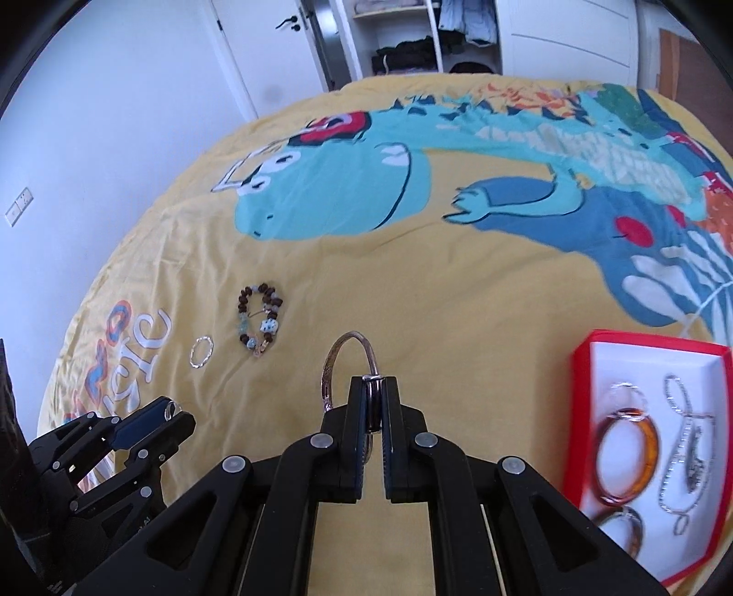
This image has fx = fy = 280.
* **the red jewelry box near (578,413) depth:** 14.4cm
* **farther object (point (407,119) | point (463,407)):** point (407,119)
* **closer: point (361,220) or point (500,311):** point (500,311)
* **distance camera to point (575,210):** 25.3cm
* **point (419,496) distance to camera:** 6.5cm
